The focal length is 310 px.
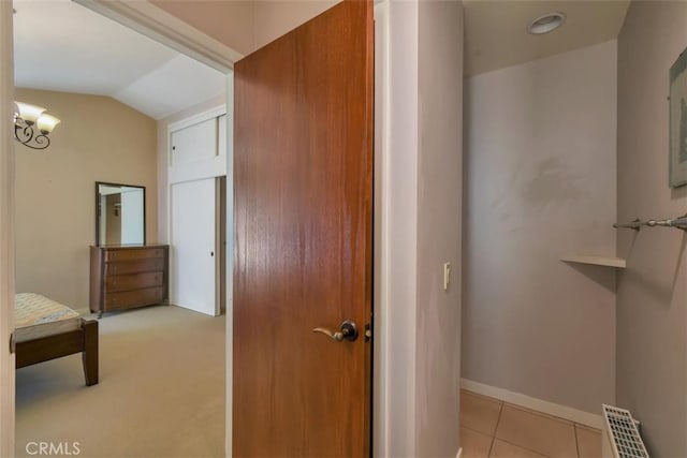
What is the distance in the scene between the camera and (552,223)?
2.03 metres

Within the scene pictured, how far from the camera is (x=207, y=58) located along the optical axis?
140cm

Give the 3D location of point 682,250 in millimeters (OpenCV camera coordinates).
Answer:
(1104, 70, 999)

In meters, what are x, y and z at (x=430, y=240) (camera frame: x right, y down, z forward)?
(0.33, 0.04, 1.17)

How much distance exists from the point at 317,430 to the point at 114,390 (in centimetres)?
214

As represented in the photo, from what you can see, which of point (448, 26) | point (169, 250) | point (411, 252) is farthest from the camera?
point (169, 250)

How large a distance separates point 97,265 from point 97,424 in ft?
10.0

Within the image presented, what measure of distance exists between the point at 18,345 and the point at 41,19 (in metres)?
2.51

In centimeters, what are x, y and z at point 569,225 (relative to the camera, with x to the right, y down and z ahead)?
(146, -2, 198)

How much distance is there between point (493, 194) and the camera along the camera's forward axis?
2.23 m

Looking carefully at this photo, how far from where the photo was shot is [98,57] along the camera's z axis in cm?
325

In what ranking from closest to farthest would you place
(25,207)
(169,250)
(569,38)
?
(569,38) → (25,207) → (169,250)

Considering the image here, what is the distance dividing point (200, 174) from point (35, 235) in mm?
2136

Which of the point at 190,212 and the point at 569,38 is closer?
the point at 569,38

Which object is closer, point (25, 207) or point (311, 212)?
point (311, 212)

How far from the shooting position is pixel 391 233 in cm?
109

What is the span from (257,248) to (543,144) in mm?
1965

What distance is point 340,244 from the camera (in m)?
1.03

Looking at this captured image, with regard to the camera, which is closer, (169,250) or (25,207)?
(25,207)

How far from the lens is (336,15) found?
1050 millimetres

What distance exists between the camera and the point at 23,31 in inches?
102

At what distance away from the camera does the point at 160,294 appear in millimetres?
4762

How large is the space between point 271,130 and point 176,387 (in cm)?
227
